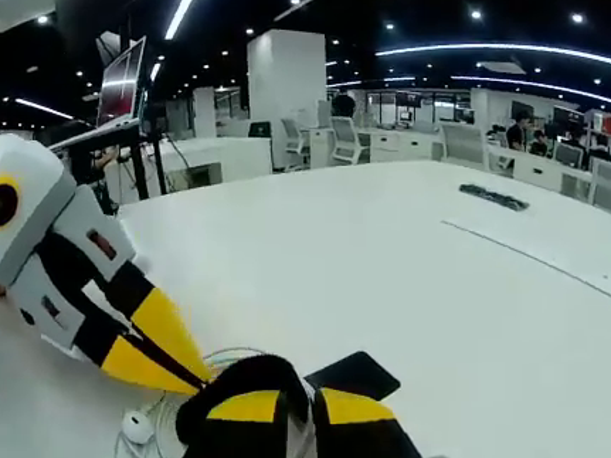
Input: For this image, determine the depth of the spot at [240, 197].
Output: It's roughly 54.7 cm from the lens.
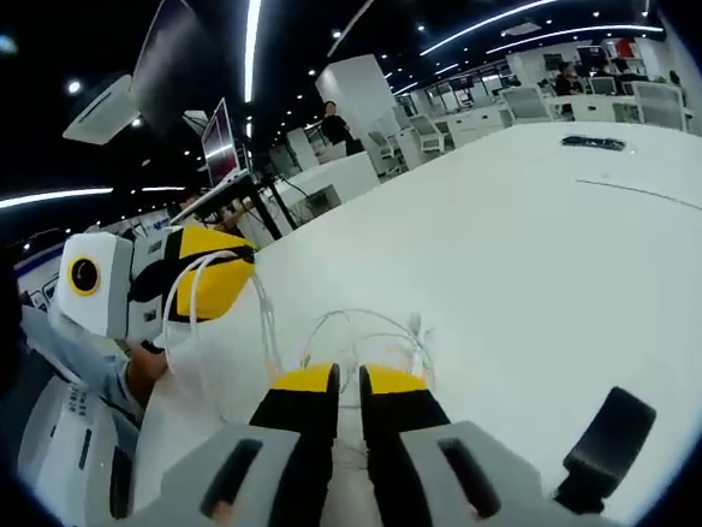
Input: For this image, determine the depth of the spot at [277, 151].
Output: It's roughly 530.1 cm from the lens.
